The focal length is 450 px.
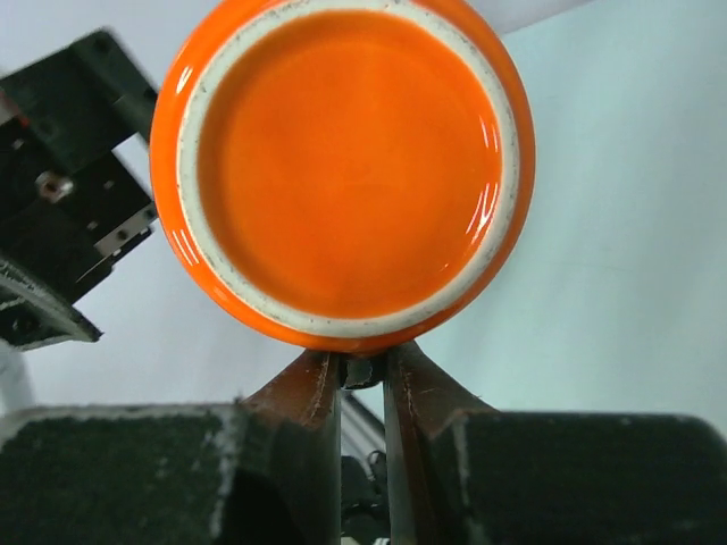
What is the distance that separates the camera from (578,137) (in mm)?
570

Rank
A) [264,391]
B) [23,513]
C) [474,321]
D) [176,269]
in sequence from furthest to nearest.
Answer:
[176,269] → [474,321] → [264,391] → [23,513]

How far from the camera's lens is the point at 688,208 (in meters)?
0.429

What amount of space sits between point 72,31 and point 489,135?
2.285 feet

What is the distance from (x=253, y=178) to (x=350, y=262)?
0.027 metres

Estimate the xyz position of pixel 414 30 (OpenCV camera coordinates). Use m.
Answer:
(0.009, -0.049, 0.088)

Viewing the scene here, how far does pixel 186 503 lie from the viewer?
0.099 ft

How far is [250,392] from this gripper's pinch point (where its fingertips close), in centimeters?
70.8

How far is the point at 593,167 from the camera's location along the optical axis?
21.10 inches

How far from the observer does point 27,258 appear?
0.708 feet

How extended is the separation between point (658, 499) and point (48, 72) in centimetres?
28.3

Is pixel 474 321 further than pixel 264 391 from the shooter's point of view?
Yes

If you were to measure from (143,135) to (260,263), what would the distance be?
18.6cm

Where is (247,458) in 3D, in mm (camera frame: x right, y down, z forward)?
(-11, 16, 39)

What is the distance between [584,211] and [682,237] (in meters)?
0.118

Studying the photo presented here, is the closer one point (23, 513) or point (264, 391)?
point (23, 513)

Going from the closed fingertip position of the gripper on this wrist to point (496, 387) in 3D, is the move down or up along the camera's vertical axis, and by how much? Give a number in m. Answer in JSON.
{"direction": "down", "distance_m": 0.122}

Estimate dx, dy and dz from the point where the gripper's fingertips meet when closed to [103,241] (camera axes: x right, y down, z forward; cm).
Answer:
(-14.5, -3.6, 9.5)

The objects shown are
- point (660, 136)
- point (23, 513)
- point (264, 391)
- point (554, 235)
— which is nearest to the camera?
point (23, 513)

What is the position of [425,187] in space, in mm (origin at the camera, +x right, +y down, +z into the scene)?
(12, -19, 96)

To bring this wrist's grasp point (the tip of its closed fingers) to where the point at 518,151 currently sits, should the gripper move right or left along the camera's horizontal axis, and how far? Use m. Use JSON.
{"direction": "right", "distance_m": 0.033}

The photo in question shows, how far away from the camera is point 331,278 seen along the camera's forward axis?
0.096 m

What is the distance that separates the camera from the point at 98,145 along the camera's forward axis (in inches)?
9.18

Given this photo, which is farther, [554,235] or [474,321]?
[474,321]

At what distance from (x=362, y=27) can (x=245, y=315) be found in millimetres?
64

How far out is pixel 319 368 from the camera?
3.81 inches

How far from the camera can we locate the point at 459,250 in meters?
0.098
